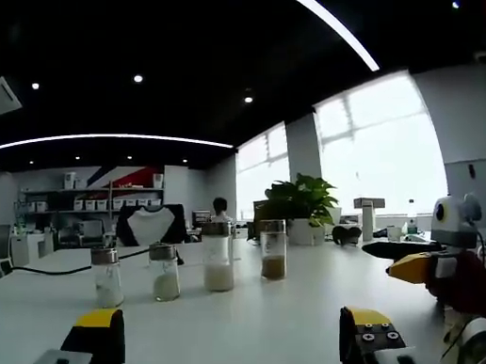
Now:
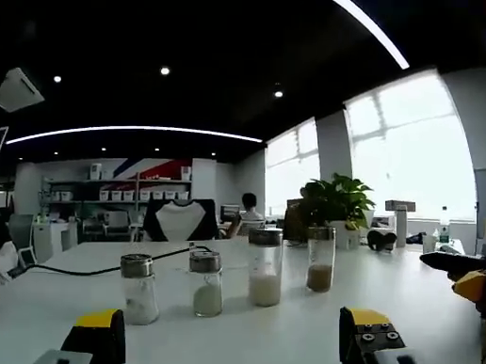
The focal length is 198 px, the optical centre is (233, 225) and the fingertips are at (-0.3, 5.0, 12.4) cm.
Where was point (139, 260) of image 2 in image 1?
[106, 249]
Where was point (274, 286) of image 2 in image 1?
[228, 274]
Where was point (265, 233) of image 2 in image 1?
[214, 225]
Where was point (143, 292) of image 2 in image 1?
[110, 279]
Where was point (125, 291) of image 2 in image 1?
[95, 279]
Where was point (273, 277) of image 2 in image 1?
[227, 266]
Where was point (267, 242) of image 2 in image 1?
[217, 232]
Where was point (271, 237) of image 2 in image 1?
[220, 228]
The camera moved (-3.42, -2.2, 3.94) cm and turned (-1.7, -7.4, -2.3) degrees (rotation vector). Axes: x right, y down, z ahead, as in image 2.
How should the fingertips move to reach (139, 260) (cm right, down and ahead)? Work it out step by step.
Same point in image 1: (106, 249)
Lens distortion: large, but it mostly cancels out here
Corrected for the turn = (106, 249) rotated by (1.7, 7.4, 2.3) degrees = (139, 237)
Shift in y = 237 - 260 = -23 px
Pixels from centre = 237 - 225 = 12 px
Depth = (focal length * move down - pixels from centre * move ahead) / shift = (198 * (-2.2) - 12 * 3.94) / (-23) = (-435.6 - 47.28) / (-23) = -482.88 / (-23) = 21.0 cm
Right of the camera ~ -10.9 cm
Down from the camera ~ 4.2 cm
Offset = (right, down, depth) - fingertips = (-10.9, 4.2, 21.0) - (-0.3, 5.0, 12.4) = (-10.6, -0.8, 8.6) cm
If I closed now, would that point be between the fingertips? no
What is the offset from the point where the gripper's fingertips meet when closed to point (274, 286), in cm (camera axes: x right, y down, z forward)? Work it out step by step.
Same point in image 1: (228, 274)
Lens distortion: too large to triangulate
Estimated depth ~ 29.3 cm
Right of the camera ~ 6.3 cm
Down from the camera ~ 9.5 cm
Offset = (right, down, depth) - fingertips = (6.3, 9.5, 29.3) - (-0.3, 5.0, 12.4) = (6.6, 4.5, 16.9) cm
If I closed now, would that point be between the fingertips? no
